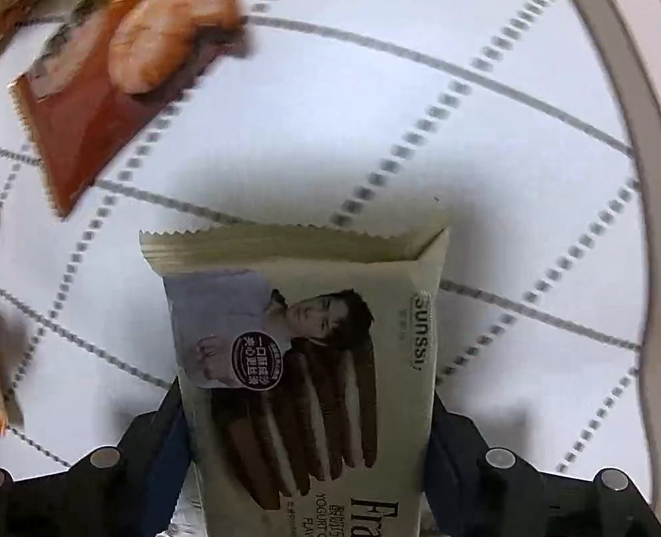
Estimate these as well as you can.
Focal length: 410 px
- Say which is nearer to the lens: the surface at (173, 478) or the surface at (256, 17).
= surface at (173, 478)
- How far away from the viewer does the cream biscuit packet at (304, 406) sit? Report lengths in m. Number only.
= 0.081
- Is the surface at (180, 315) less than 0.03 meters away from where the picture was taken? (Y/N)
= N
